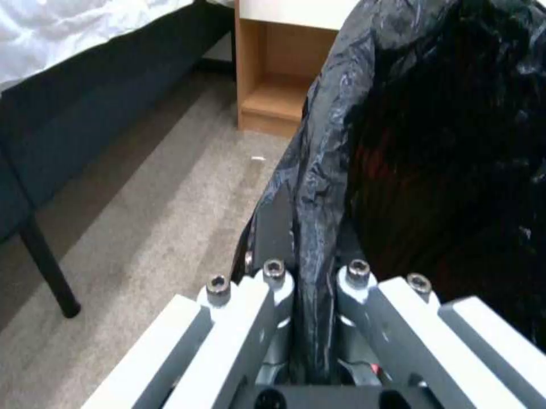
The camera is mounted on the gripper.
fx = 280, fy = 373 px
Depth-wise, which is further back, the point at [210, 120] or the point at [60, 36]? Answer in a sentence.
Checking the point at [210, 120] against the point at [60, 36], the farther from the camera turns out to be the point at [210, 120].
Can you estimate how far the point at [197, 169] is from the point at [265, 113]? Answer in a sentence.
The real-world distance between the point at [265, 113] and the point at [197, 169] is approximately 27.8cm.
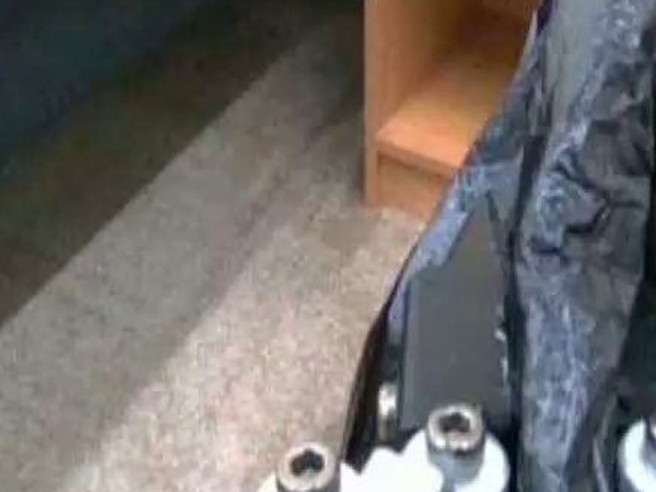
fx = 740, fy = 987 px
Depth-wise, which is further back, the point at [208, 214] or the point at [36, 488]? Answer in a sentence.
Checking the point at [208, 214] against the point at [36, 488], the farther from the camera turns out to be the point at [208, 214].
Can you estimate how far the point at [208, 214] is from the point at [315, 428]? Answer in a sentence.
The real-world distance between the point at [315, 428] and the point at [208, 214] is approximately 26.2cm.
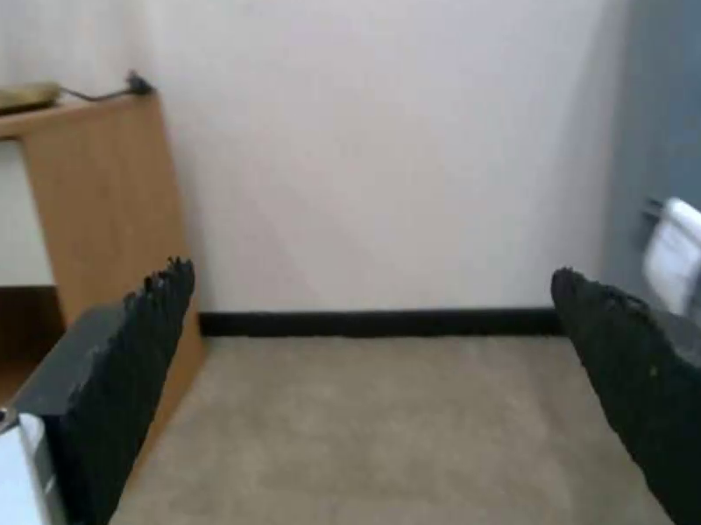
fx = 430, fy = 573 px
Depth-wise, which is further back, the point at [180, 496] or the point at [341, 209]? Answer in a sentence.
Checking the point at [180, 496] against the point at [341, 209], the farther from the camera turns out to be the point at [341, 209].
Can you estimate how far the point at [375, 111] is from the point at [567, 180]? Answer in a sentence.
The real-world distance between the point at [567, 180] and the point at [375, 111] is approximately 38.1cm.
